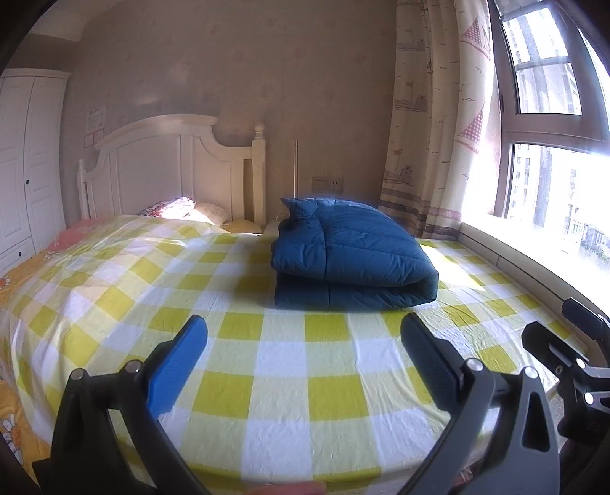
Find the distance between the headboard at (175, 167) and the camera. 1.185 meters
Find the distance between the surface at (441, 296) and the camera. 0.365 meters
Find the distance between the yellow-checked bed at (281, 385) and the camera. 0.212 meters
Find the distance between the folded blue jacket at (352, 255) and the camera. 0.303 meters
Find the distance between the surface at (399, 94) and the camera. 0.905 meters
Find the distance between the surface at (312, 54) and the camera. 1.005 meters
